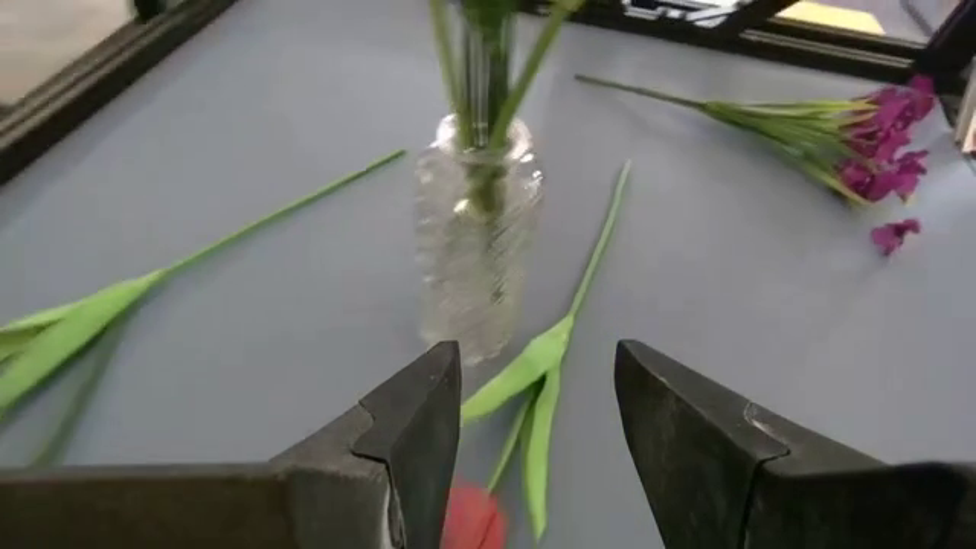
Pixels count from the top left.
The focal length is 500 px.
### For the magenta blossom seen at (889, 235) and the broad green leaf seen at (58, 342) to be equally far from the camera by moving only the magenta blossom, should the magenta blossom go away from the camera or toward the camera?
Toward the camera.

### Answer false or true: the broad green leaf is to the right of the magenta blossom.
False.

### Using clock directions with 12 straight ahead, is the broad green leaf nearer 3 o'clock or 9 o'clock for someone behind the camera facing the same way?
9 o'clock.

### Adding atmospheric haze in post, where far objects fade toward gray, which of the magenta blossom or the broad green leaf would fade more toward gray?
The magenta blossom.

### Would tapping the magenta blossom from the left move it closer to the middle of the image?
No.

